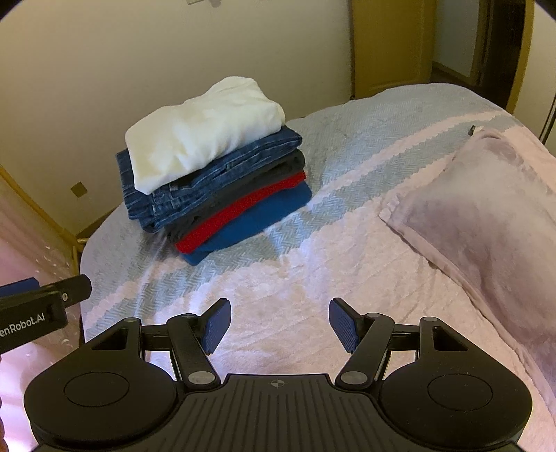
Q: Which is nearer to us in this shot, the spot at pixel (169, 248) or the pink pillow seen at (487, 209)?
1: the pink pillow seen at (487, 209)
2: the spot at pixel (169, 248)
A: 1
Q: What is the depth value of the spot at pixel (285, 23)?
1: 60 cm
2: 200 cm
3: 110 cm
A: 3
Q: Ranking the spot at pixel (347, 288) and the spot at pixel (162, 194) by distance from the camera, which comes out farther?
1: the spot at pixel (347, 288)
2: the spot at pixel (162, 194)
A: 1
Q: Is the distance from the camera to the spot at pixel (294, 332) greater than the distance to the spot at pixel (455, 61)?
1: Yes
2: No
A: 2
